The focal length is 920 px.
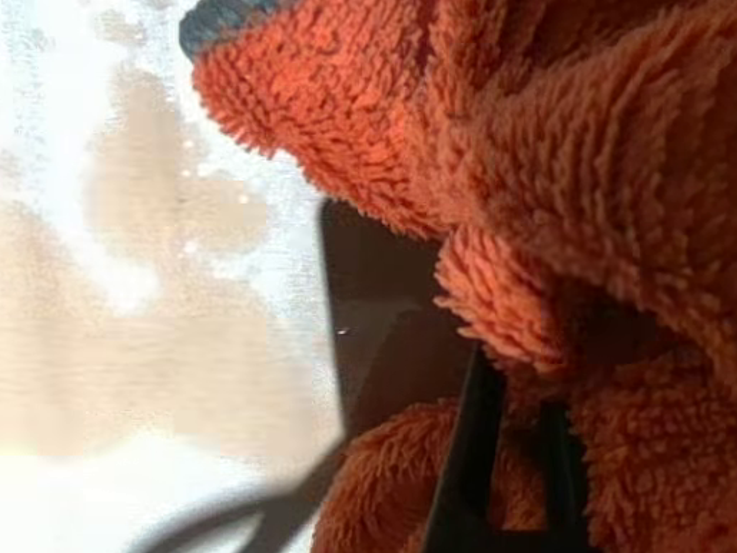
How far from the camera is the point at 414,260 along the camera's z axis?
13.9cm

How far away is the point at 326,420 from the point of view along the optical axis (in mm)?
156

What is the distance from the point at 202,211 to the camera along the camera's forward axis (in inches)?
5.47

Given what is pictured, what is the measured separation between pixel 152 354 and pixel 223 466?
0.025m

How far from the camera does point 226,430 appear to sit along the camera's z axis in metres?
0.161

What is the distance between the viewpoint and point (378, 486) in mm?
124

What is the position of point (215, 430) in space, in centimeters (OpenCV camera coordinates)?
(-2.5, 2.6, 16.1)

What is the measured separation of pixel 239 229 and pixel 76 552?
0.259 ft

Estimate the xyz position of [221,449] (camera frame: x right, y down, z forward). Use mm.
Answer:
(-24, 29, 163)

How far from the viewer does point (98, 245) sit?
0.144m

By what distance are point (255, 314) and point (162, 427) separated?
3.0cm

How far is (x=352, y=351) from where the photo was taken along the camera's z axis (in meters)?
0.148

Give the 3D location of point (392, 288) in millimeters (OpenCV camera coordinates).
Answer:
(4, 2, 142)

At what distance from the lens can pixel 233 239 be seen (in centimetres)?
14.1

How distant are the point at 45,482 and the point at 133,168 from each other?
0.066m

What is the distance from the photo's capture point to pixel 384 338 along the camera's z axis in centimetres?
14.6
